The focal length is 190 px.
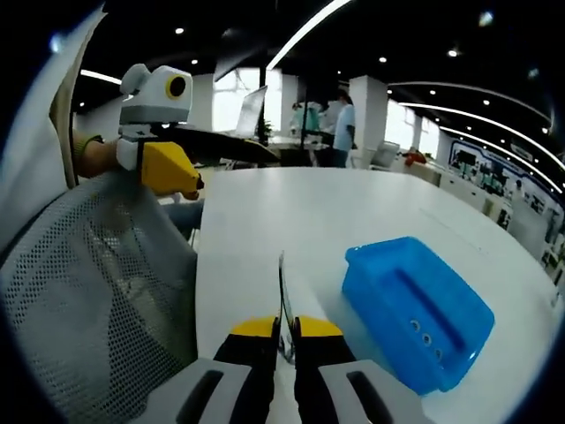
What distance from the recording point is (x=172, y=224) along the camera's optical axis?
0.705 ft

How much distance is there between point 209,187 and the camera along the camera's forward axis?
48.8 cm

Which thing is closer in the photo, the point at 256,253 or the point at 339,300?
the point at 339,300

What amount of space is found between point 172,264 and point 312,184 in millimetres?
453

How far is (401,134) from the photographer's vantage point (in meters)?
4.155

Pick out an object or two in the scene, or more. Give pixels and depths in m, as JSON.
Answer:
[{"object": "container", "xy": [415, 309], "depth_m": 0.163}]

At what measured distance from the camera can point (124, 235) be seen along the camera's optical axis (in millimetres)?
132

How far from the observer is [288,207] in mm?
392

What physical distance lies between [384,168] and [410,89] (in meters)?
3.209

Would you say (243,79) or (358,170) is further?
(243,79)

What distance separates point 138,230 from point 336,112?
2.475 meters

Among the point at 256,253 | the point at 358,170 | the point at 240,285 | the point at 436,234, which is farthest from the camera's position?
the point at 358,170

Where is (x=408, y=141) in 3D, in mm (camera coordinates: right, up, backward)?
(3717, 2554, -4310)

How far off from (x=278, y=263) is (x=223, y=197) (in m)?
0.262

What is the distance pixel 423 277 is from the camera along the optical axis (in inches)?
7.21

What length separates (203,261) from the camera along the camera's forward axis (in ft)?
0.753

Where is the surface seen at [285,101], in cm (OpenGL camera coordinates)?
(1.6, 285.2, -356.8)

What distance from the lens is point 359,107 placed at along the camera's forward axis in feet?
10.084
